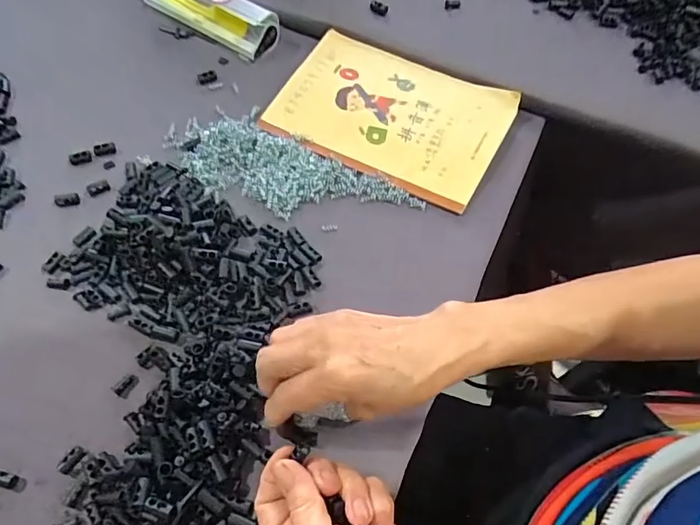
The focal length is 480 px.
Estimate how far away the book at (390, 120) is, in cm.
45.0
